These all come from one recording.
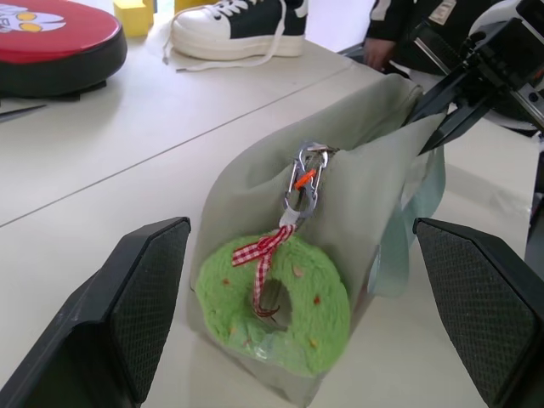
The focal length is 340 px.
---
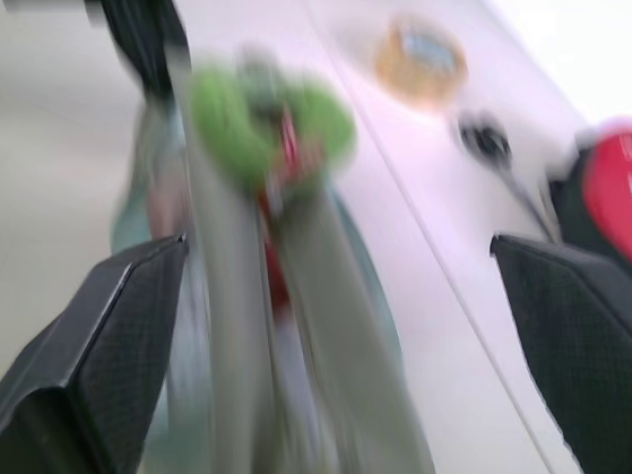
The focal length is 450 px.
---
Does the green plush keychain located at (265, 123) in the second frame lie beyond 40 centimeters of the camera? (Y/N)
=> N
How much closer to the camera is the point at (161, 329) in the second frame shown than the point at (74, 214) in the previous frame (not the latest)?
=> 20.7 centimeters
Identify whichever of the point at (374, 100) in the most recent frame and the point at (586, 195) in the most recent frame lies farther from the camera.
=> the point at (374, 100) in the most recent frame
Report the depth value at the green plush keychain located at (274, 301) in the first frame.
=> 14.6 centimeters
